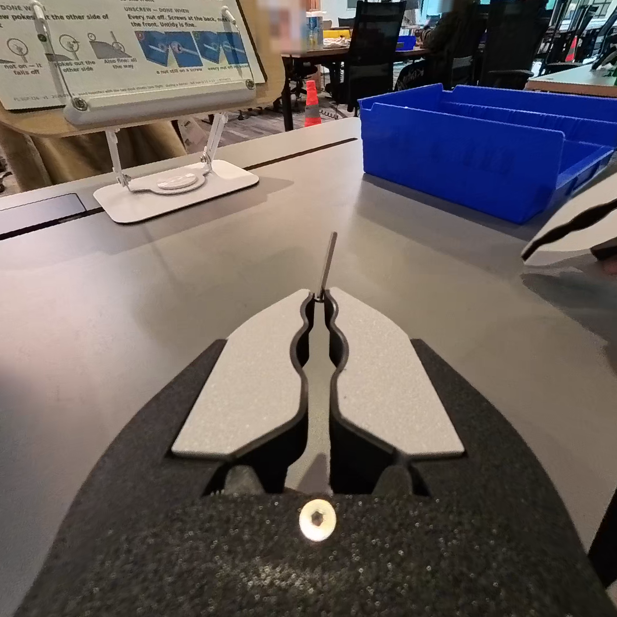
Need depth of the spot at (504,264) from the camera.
Around 298 mm
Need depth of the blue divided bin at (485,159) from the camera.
Around 341 mm
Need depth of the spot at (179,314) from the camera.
Around 271 mm
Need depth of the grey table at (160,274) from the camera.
Around 320 mm
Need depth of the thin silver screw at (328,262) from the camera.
Around 167 mm
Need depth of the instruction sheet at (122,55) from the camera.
Around 333 mm
